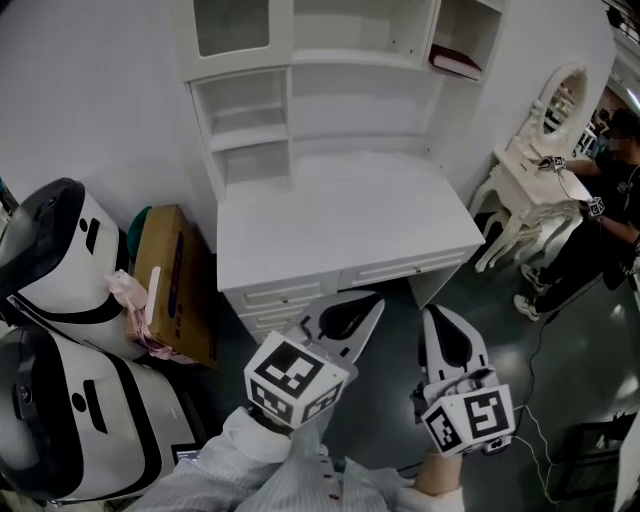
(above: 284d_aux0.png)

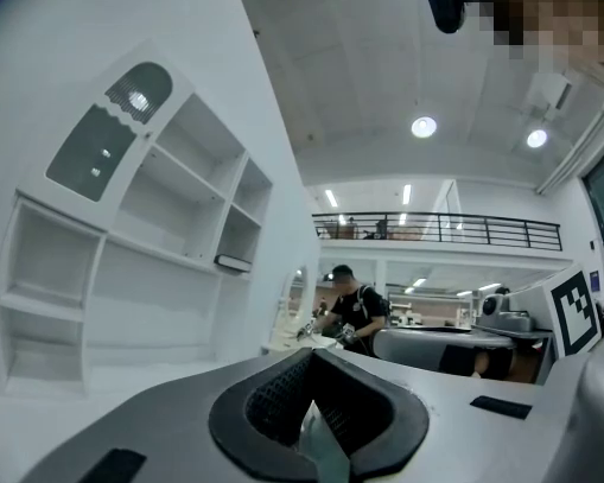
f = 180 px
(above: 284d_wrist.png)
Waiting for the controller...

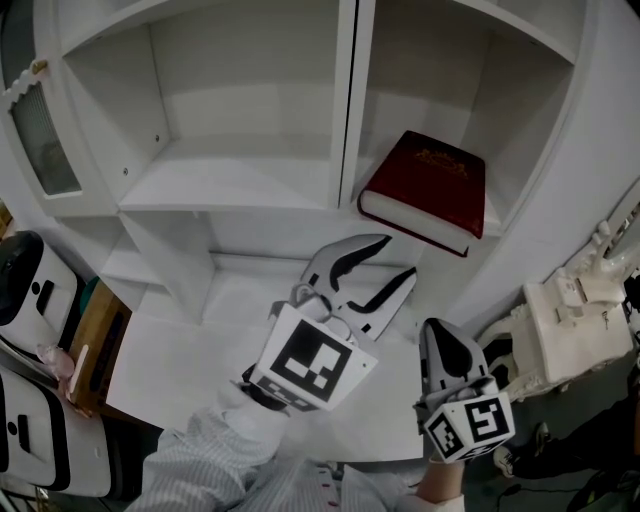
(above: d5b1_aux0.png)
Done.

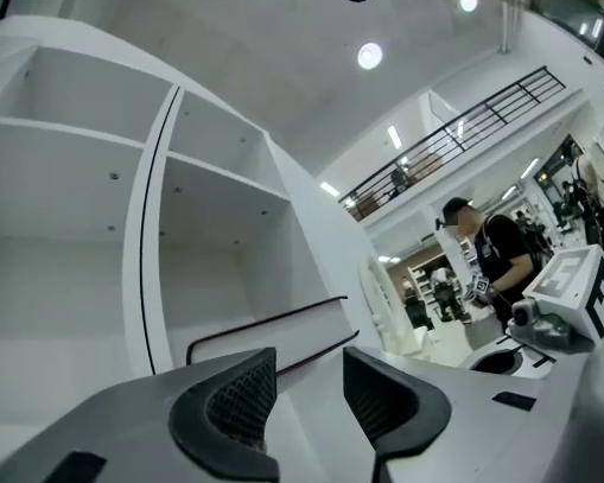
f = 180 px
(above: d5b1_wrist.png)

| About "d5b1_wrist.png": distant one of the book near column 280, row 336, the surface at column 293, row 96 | The surface at column 293, row 96 |
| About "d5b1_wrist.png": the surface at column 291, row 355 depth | 5.3 inches |
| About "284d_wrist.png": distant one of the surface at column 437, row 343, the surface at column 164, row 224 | The surface at column 164, row 224 |
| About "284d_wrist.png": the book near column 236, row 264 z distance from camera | 31.0 inches |
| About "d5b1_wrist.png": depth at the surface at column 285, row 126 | 148.5 inches |
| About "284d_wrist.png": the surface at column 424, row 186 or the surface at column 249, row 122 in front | The surface at column 249, row 122 |
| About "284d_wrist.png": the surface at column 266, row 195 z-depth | 44.2 inches |
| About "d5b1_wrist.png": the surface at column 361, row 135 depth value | 152.7 inches |
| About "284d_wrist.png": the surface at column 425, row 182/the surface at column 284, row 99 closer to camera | The surface at column 284, row 99 |
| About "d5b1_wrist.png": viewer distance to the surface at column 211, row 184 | 11.2 inches |
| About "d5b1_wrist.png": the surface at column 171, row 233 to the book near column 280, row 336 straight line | 13.1 inches |
